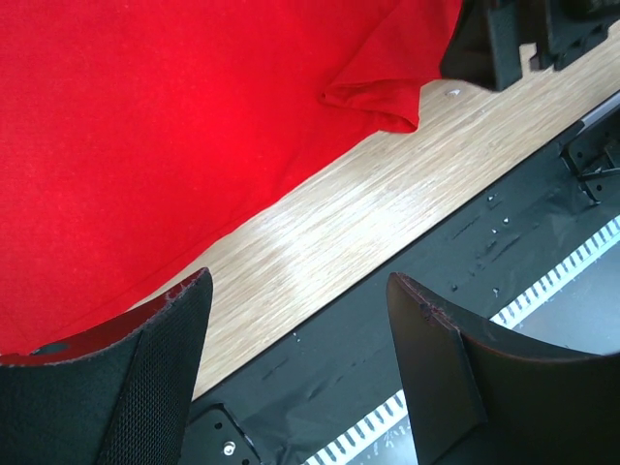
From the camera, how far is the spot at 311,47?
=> 342 millimeters
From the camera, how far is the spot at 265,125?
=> 334 millimeters
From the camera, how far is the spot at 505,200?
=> 377 millimeters
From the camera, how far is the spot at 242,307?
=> 331 millimeters
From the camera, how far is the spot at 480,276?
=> 368 millimeters
